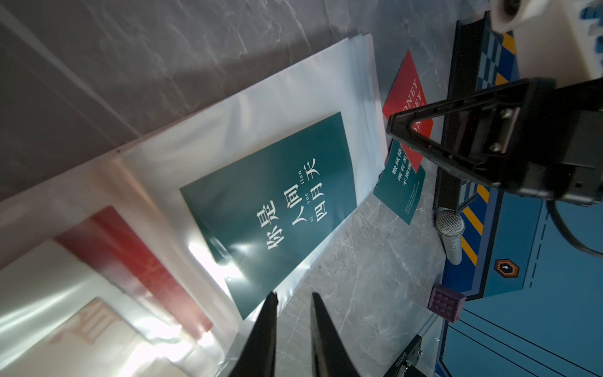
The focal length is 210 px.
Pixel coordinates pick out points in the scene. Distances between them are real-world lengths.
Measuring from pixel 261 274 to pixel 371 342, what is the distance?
11.65 inches

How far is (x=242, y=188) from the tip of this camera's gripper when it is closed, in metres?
0.070

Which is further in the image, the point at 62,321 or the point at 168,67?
the point at 168,67

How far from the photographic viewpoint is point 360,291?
0.948 ft

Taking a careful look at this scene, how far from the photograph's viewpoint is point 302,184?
16.6 centimetres

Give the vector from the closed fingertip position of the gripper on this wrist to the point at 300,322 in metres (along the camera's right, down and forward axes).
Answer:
(0.005, 0.083, 0.123)

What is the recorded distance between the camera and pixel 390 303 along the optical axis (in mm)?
361

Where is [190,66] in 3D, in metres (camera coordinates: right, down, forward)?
(-0.060, -0.063, 0.120)

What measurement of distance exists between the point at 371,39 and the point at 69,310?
0.291 m

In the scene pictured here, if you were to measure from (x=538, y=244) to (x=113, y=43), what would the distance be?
0.768 metres

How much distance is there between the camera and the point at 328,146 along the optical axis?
183 mm

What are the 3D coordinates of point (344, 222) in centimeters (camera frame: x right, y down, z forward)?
(5.6, 3.9, 24.0)

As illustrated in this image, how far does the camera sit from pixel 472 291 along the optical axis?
22.85 inches

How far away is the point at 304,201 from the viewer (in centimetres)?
17.0

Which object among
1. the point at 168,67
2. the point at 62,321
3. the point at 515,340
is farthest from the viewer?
the point at 515,340

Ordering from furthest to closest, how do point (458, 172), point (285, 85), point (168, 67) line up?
point (458, 172) → point (285, 85) → point (168, 67)

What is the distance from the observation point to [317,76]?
163 mm

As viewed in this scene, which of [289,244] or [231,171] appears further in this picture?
[289,244]

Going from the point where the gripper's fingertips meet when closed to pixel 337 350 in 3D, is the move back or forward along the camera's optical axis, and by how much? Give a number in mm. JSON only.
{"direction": "back", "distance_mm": 32}

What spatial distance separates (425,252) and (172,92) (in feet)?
1.635

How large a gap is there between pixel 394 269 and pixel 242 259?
304mm

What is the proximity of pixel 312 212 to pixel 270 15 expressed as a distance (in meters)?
0.139

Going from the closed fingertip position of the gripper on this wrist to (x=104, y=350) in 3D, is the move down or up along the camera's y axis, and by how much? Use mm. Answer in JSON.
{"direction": "down", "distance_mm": 23}

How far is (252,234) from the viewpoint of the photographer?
142 mm

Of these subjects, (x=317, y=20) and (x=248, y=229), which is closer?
(x=248, y=229)

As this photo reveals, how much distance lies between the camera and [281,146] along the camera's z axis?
0.148 m

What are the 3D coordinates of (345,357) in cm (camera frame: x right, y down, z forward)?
(1.5, 4.7, 6.2)
